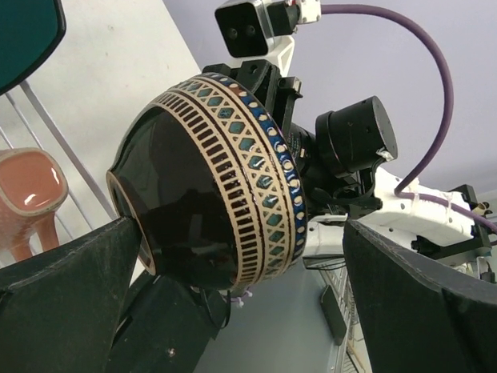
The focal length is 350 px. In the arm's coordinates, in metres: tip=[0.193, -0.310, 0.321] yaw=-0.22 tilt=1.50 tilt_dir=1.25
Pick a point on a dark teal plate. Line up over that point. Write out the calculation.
Dark teal plate: at (23, 17)
Spot straight below the gripper: (239, 225)
Error right in the image ≈ -0.084 m
Error up in the image ≈ 0.167 m
Image right, in the arm's axes = (cos(yaw), sin(yaw)) = (cos(-0.22), sin(-0.22)) = (0.976, -0.218)
Image up, in the arm's axes = (-sin(yaw), cos(yaw)) = (0.218, 0.976)
Move = error right × image right + error up × image up = -0.084 × (0.976, -0.218) + 0.167 × (0.218, 0.976) = (-0.046, 0.181) m
Target = tip + move = (0.193, -0.310) + (-0.046, 0.181) = (0.147, -0.129) m
Distance to move = √((-0.046)² + 0.181²) = 0.187 m
Lined up to begin with (within 0.02 m)? 0.187 ≥ 0.02, so no
